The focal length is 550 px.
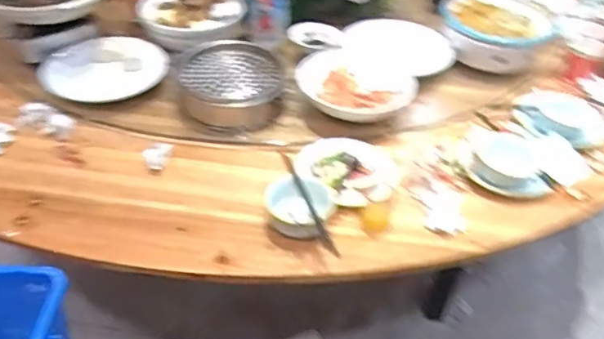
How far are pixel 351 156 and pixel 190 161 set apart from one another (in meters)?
0.294

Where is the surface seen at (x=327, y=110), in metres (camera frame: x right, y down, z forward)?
(0.050, -0.116, 1.083)

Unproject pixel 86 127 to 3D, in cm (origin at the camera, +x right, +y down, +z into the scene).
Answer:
(-41.0, -8.1, 103.7)

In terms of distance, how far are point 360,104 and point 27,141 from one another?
0.634 m

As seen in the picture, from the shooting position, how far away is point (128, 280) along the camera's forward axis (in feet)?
5.027

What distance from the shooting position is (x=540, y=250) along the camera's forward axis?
5.570 feet

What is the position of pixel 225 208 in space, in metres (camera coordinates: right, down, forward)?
(-0.131, 0.067, 0.934)

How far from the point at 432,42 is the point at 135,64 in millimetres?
680

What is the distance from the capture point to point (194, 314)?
1.610m

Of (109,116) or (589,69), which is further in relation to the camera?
(589,69)

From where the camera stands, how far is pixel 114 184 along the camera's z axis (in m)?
0.943

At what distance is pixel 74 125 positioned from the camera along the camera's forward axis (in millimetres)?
1045

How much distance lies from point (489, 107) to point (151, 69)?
0.720 metres

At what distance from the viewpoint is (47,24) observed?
3.741 ft

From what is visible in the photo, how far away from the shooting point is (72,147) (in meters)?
0.997

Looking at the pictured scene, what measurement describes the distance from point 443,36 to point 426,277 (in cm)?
69.3

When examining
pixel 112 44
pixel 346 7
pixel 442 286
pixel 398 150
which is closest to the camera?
pixel 398 150

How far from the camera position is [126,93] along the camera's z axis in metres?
1.114

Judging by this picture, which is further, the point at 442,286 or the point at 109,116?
the point at 442,286

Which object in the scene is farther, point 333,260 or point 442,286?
point 442,286

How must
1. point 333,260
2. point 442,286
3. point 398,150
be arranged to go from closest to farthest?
1. point 333,260
2. point 398,150
3. point 442,286

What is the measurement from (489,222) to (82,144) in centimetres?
73.3

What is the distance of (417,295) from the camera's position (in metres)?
1.598
